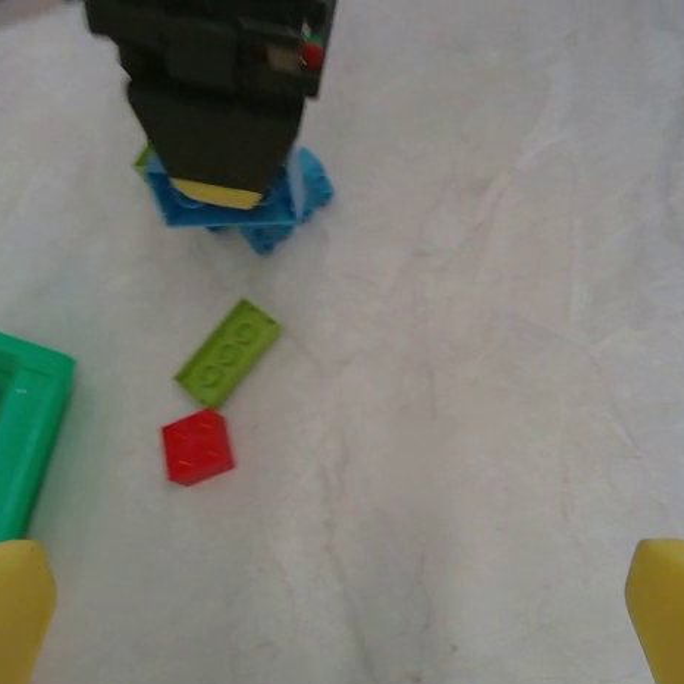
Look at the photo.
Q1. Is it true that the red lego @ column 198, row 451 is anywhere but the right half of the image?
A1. Yes

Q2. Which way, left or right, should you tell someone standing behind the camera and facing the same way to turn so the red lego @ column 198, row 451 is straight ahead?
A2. Left

